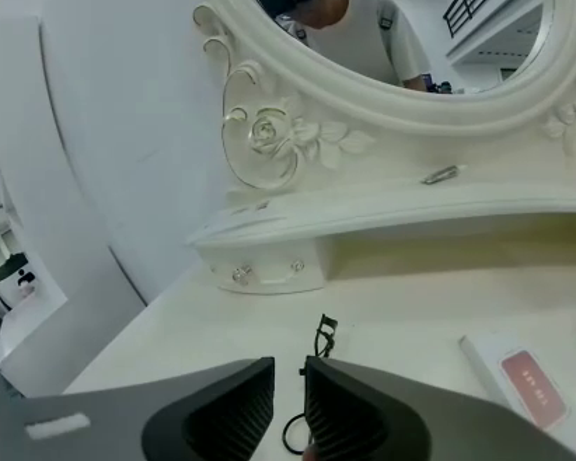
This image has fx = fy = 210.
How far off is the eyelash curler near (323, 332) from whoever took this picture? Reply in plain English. Around 0.179 m.
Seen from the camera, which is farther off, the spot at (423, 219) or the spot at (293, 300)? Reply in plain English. the spot at (293, 300)
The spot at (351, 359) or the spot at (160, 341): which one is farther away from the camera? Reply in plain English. The spot at (160, 341) is deeper.
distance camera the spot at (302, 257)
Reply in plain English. Its depth is about 0.226 m.
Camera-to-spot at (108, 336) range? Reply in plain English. The camera is 0.617 m from the spot at (108, 336).
